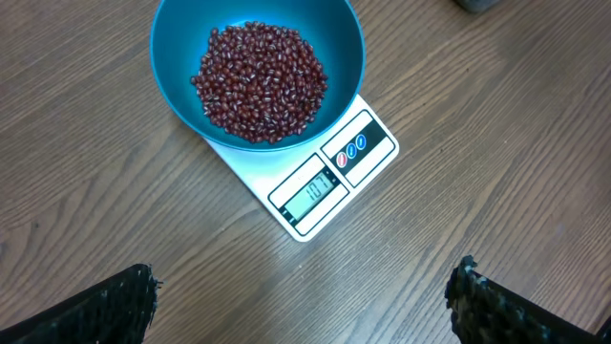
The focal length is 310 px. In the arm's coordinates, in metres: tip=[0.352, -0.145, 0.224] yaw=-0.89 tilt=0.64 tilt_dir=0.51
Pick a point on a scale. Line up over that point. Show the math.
Scale: at (329, 180)
Spot straight below the gripper: (278, 243)
Offset right in the picture ≈ 0.051 m
Offset up in the picture ≈ 0.065 m
Picture right, in the arm's axes = (cos(yaw), sin(yaw)) = (cos(-0.89), sin(-0.89)) = (0.629, -0.777)
Picture up, in the arm's axes = (-sin(yaw), cos(yaw)) = (0.777, 0.629)
Move = offset right × picture right + offset up × picture up = 0.051 × (0.629, -0.777) + 0.065 × (0.777, 0.629) = (0.083, 0.001) m
Target = tip + move = (0.352, -0.145) + (0.083, 0.001) = (0.435, -0.144) m
Distance to move = √(0.083² + 0.001²) = 0.083 m
Lined up before the move (within 0.02 m)? 0.083 ≥ 0.02, so no
